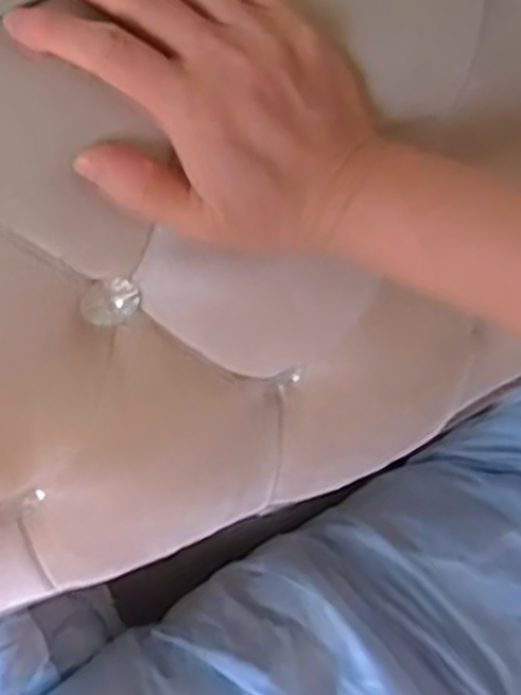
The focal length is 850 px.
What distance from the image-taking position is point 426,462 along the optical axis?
2.612ft

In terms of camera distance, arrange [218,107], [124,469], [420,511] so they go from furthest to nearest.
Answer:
[420,511]
[124,469]
[218,107]

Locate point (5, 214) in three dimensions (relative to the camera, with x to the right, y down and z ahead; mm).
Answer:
(-96, -50, 309)

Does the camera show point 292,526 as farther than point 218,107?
Yes

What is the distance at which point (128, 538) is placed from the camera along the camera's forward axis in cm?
48.7

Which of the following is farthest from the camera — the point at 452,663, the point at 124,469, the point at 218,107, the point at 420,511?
the point at 420,511

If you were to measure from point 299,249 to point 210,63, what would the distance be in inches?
3.28

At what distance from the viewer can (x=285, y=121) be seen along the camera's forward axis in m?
0.323

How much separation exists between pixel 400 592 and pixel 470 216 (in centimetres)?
42.7

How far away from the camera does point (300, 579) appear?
0.665 meters

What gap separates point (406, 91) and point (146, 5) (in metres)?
0.119

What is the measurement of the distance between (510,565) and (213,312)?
43.7 centimetres

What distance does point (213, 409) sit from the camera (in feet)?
1.406

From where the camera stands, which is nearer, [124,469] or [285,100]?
[285,100]

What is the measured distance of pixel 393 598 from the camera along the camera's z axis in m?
0.669

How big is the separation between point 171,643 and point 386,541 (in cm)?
18.7

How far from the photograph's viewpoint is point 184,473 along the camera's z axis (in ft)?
1.526

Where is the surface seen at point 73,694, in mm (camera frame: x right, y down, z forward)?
(-127, 231, 585)

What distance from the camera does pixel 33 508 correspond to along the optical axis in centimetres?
43.3

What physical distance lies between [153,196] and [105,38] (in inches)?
2.38

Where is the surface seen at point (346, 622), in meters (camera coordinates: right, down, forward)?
(0.058, 0.192, 0.636)

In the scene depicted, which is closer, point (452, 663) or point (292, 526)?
point (452, 663)

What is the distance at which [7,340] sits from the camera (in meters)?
0.332
